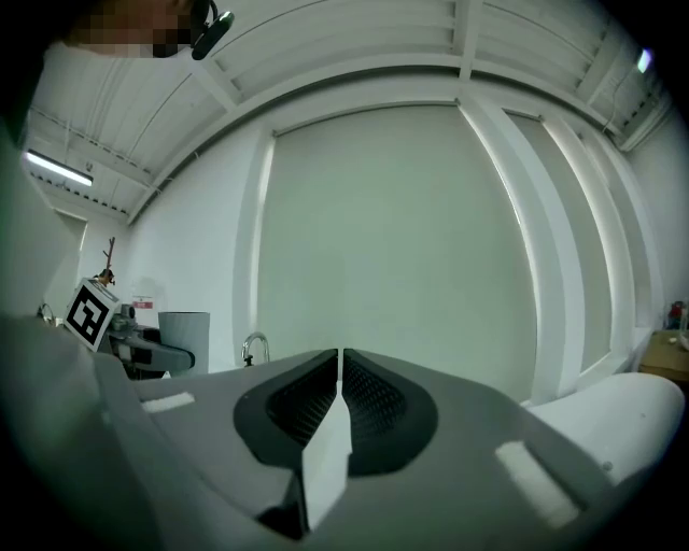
In this photo, of the surface at column 399, row 319 and the surface at column 218, row 143, the more distant one is the surface at column 218, row 143.
From the viewpoint of this photo, the surface at column 284, row 227 is 92.4 centimetres away.
The surface at column 479, row 292 is at a depth of 60.6 centimetres.
The depth of the surface at column 373, row 203 is 81.1 centimetres.
